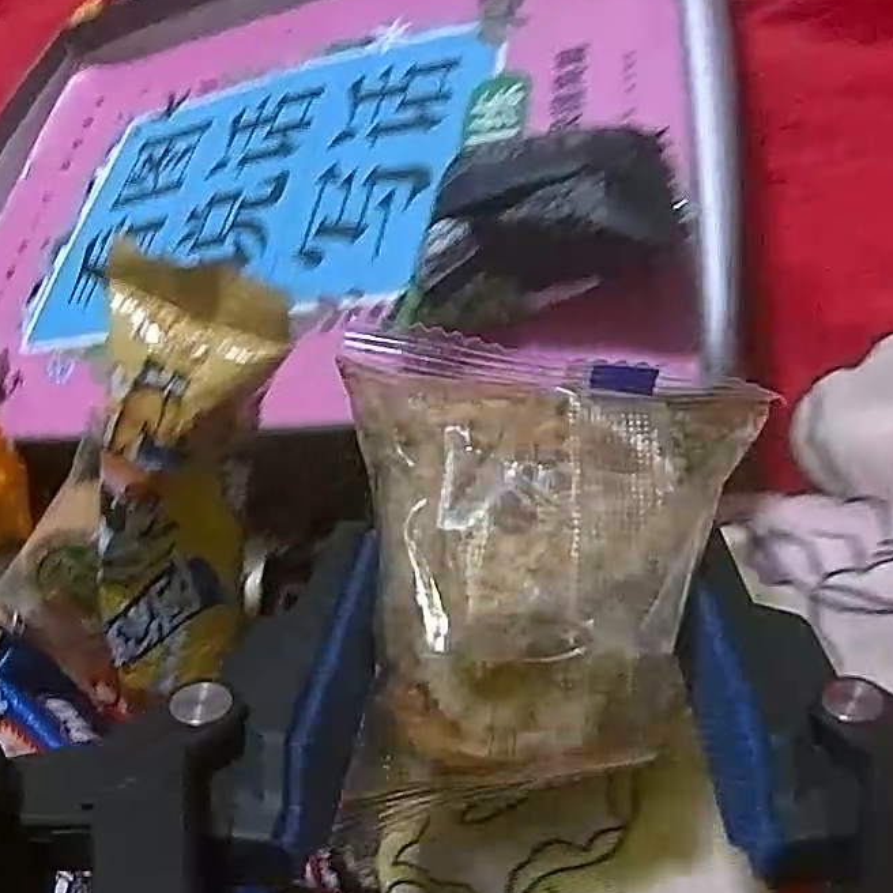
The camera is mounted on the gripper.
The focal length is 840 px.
(1) Where, left or right, would the yellow packet @ (173, 464) be in a top-bottom flipped copy of the picture?
Solution: Left
(2) Pulling a string tight with the yellow packet @ (173, 464) as the anchor and the dark wrapped snack as the far end, which way does it stretch in the image, left or right?
Solution: Right
(3) Starting a slow downward pan at the top of the picture, which would a viewer see before the other: the yellow packet @ (173, 464) or the dark wrapped snack?
Solution: The dark wrapped snack
